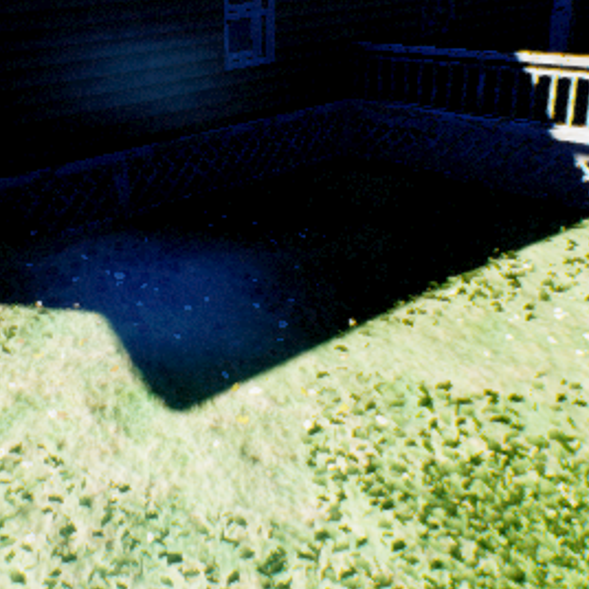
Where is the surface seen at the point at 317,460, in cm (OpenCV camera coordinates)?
(11, 119, 563)

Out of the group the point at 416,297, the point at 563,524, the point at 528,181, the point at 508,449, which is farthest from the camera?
the point at 528,181

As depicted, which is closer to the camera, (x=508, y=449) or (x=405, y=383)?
(x=508, y=449)

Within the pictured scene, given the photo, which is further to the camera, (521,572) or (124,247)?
(124,247)

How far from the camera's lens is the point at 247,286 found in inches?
307

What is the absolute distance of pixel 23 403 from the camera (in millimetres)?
5688

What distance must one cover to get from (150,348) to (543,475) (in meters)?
3.24

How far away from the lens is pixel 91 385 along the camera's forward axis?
6016mm

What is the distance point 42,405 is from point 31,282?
1.95 m

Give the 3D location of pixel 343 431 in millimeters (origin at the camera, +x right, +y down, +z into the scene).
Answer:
(324, 1023, 5918)

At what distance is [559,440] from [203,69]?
22.2 feet

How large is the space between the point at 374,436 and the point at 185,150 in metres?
5.98

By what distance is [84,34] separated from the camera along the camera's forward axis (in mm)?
8431

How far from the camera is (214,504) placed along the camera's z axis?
513 cm

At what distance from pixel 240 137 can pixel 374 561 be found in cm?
767

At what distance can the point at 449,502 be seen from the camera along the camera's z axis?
17.5 ft

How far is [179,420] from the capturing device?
19.1 feet

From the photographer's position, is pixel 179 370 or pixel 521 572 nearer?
pixel 521 572

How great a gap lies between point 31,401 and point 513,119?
8.20 metres

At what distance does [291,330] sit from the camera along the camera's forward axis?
23.4ft

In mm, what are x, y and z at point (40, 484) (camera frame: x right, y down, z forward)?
(-1820, 1344, 5037)

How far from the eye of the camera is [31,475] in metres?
5.08

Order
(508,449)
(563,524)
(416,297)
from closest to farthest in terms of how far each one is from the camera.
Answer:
(563,524) < (508,449) < (416,297)
